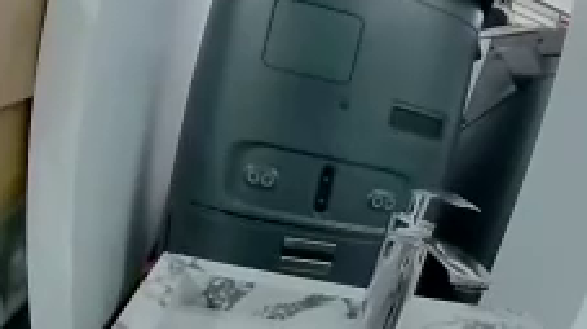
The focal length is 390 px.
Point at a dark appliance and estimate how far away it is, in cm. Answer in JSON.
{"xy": [337, 115], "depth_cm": 67.3}
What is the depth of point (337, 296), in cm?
40.1
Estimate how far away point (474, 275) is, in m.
0.256
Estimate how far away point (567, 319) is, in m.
0.506
